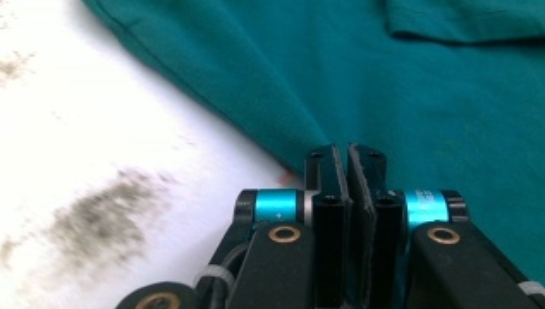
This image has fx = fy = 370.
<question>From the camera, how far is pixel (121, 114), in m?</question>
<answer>0.135 metres</answer>
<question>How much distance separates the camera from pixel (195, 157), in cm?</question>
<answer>12.6 centimetres</answer>
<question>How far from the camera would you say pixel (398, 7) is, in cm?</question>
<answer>15.0 centimetres</answer>
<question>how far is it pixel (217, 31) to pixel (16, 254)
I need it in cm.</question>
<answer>9.1 centimetres</answer>
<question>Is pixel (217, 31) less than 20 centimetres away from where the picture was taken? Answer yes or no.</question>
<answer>yes</answer>
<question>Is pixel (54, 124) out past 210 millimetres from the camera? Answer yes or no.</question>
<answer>no</answer>
